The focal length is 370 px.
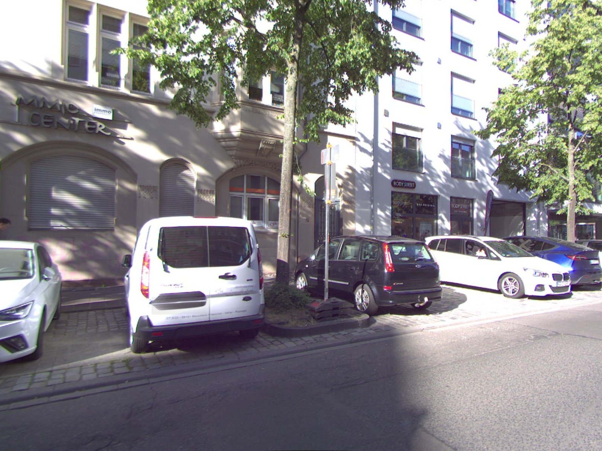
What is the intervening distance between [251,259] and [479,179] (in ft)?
55.9

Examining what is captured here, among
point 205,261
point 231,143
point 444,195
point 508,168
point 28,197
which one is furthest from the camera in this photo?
point 444,195

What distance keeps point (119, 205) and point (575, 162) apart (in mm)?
15848

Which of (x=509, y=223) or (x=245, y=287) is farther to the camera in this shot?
(x=509, y=223)

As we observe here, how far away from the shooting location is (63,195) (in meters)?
10.5

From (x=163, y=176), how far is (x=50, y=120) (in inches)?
121

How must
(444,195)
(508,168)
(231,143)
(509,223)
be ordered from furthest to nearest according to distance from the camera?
(509,223) > (444,195) > (508,168) > (231,143)

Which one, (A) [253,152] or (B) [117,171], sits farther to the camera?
(A) [253,152]

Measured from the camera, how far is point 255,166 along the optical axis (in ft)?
42.6

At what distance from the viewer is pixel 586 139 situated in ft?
45.4

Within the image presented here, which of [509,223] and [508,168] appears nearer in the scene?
[508,168]

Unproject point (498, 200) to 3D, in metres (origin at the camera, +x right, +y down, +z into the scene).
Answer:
(12.40, -1.52, 22.87)

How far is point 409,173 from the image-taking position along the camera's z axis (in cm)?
1641

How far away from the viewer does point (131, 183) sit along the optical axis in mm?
11134

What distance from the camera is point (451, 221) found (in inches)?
808

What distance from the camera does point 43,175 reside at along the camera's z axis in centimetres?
1027

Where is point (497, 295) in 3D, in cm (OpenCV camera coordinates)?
(511, 176, 945)

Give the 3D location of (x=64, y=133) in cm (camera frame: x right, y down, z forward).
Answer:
(-632, -237, 1015)

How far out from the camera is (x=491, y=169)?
63.3ft

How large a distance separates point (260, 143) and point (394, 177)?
21.2ft

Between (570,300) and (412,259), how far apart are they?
16.2 ft

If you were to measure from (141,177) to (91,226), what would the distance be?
6.25ft

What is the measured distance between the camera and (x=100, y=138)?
10561 millimetres
